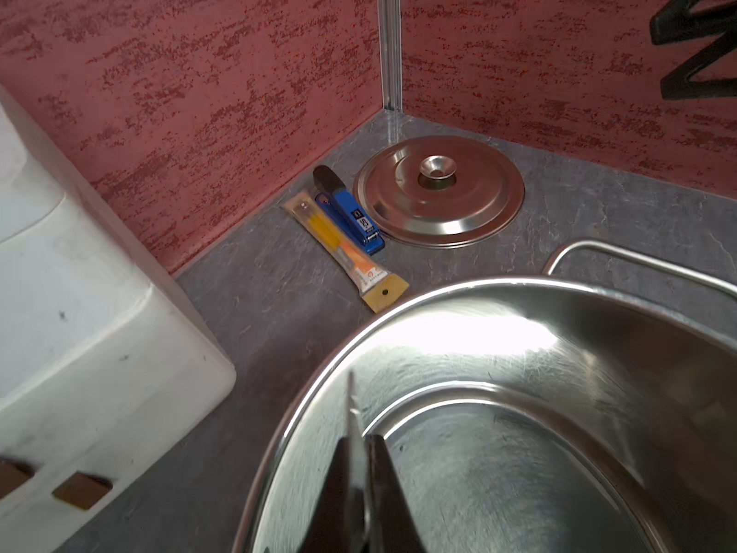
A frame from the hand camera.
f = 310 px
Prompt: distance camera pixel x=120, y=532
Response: ~0.268 m

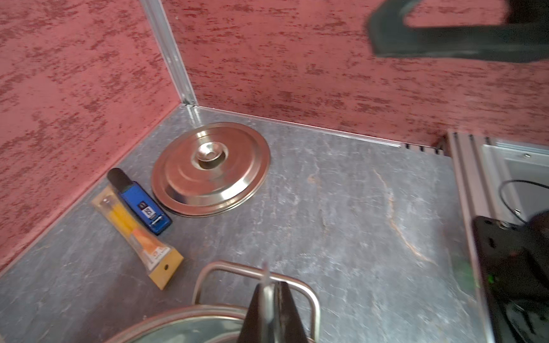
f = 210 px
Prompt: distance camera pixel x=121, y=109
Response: ~0.521 m

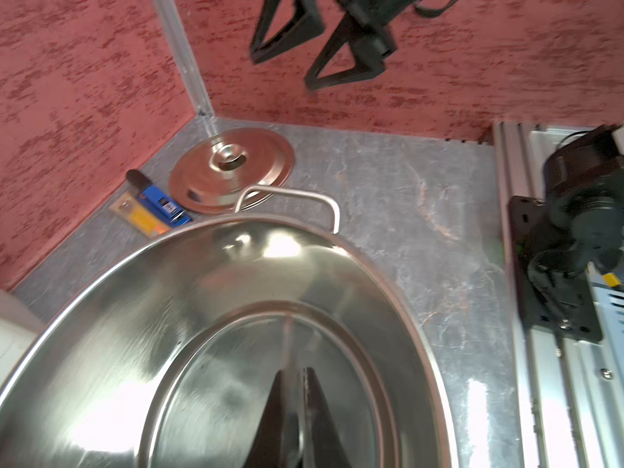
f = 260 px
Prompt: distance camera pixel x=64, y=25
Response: ~0.427 m

